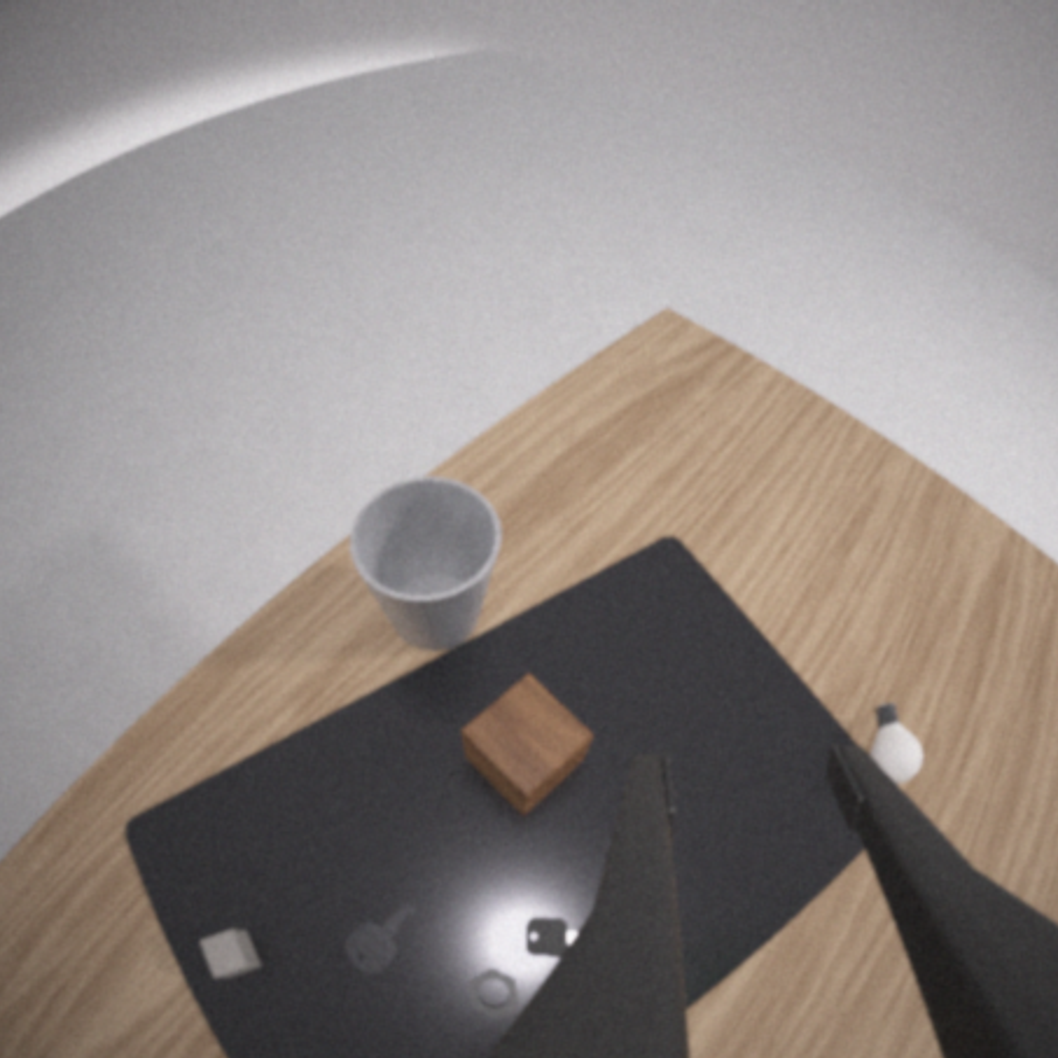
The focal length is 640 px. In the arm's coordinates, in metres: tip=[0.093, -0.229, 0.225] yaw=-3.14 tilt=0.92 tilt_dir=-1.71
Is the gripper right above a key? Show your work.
Key: pixel (547, 937)
Spot straight below the gripper: (591, 884)
Offset right in the picture ≈ -0.025 m
Offset up in the picture ≈ -0.034 m
Picture right, in the arm's axes = (cos(yaw), sin(yaw)) = (cos(-3.14), sin(-3.14)) = (-1.000, -0.002)
Picture up, in the arm's axes = (-sin(yaw), cos(yaw)) = (0.002, -1.000)
Move = offset right · picture right + offset up · picture up = -0.025 · (-1.000, -0.002) + (-0.034) · (0.002, -1.000) = (0.025, 0.034) m
Goal = tip + move = (0.093, -0.229) + (0.025, 0.034) = (0.118, -0.195) m
Length of the move = √(0.025² + 0.034²) = 0.042 m
Lined up (within 0.02 m)? 0.042 ≥ 0.02, so no
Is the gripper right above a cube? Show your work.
Cube: pixel (526, 743)
Spot straight below the gripper: (591, 884)
Offset right in the picture ≈ -0.044 m
Offset up in the picture ≈ 0.070 m
Picture right, in the arm's axes = (cos(yaw), sin(yaw)) = (cos(-3.14), sin(-3.14)) = (-1.000, -0.002)
Picture up, in the arm's axes = (-sin(yaw), cos(yaw)) = (0.002, -1.000)
Move = offset right · picture right + offset up · picture up = -0.044 · (-1.000, -0.002) + 0.070 · (0.002, -1.000) = (0.044, -0.070) m
Goal = tip + move = (0.093, -0.229) + (0.044, -0.070) = (0.137, -0.299) m
Length of the move = √(0.044² + (-0.070)²) = 0.083 m
Lined up (within 0.02 m)? 0.083 ≥ 0.02, so no
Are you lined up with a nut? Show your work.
Nut: pixel (486, 1007)
Spot straight below the gripper: (591, 884)
Offset right in the picture ≈ -0.058 m
Offset up in the picture ≈ -0.078 m
Picture right, in the arm's axes = (cos(yaw), sin(yaw)) = (cos(-3.14), sin(-3.14)) = (-1.000, -0.002)
Picture up, in the arm's axes = (-sin(yaw), cos(yaw)) = (0.002, -1.000)
Move = offset right · picture right + offset up · picture up = -0.058 · (-1.000, -0.002) + (-0.078) · (0.002, -1.000) = (0.058, 0.078) m
Goal = tip + move = (0.093, -0.229) + (0.058, 0.078) = (0.151, -0.151) m
Length of the move = √(0.058² + 0.078²) = 0.097 m
Lined up (within 0.02 m)? 0.097 ≥ 0.02, so no
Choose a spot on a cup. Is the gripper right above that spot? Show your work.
Cup: pixel (428, 557)
Spot straight below the gripper: (591, 884)
Offset right in the picture ≈ -0.122 m
Offset up in the picture ≈ 0.207 m
Picture right, in the arm's axes = (cos(yaw), sin(yaw)) = (cos(-3.14), sin(-3.14)) = (-1.000, -0.002)
Picture up, in the arm's axes = (-sin(yaw), cos(yaw)) = (0.002, -1.000)
Move = offset right · picture right + offset up · picture up = -0.122 · (-1.000, -0.002) + 0.207 · (0.002, -1.000) = (0.122, -0.207) m
Goal = tip + move = (0.093, -0.229) + (0.122, -0.207) = (0.215, -0.436) m
Length of the move = √(0.122² + (-0.207)²) = 0.240 m
Lined up (within 0.02 m)? 0.240 ≥ 0.02, so no
